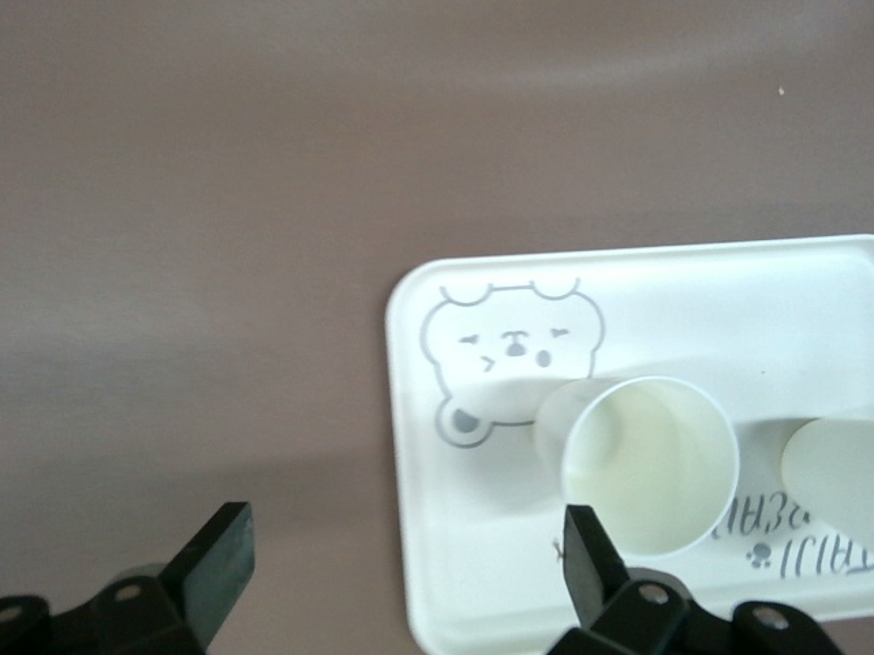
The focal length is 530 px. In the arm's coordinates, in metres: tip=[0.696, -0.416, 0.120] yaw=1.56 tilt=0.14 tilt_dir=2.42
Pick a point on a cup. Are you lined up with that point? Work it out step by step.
Cup: pixel (642, 449)
Spot straight below the gripper: (402, 452)
Error right in the picture ≈ 0.137 m
Error up in the picture ≈ -0.004 m
Picture right, in the arm's axes = (cos(yaw), sin(yaw)) = (cos(1.56), sin(1.56)) = (0.011, 1.000)
Picture up, in the arm's axes = (-sin(yaw), cos(yaw)) = (-1.000, 0.011)
Move = error right * picture right + error up * picture up = 0.137 * (0.011, 1.000) + (-0.004) * (-1.000, 0.011) = (0.006, 0.137) m
Target = tip + move = (0.696, -0.416) + (0.006, 0.137) = (0.702, -0.279) m
Length of the move = sqrt(0.006^2 + 0.137^2) = 0.137 m
Lined up (within 0.02 m)? 0.137 >= 0.02, so no
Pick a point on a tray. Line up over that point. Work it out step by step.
Tray: pixel (762, 321)
Spot straight below the gripper: (402, 452)
Error right in the picture ≈ 0.211 m
Error up in the picture ≈ 0.068 m
Picture right, in the arm's axes = (cos(yaw), sin(yaw)) = (cos(1.56), sin(1.56)) = (0.011, 1.000)
Picture up, in the arm's axes = (-sin(yaw), cos(yaw)) = (-1.000, 0.011)
Move = error right * picture right + error up * picture up = 0.211 * (0.011, 1.000) + 0.068 * (-1.000, 0.011) = (-0.066, 0.212) m
Target = tip + move = (0.696, -0.416) + (-0.066, 0.212) = (0.630, -0.204) m
Length of the move = sqrt((-0.066)^2 + 0.212^2) = 0.222 m
Lined up before the move (within 0.02 m)? 0.222 >= 0.02, so no
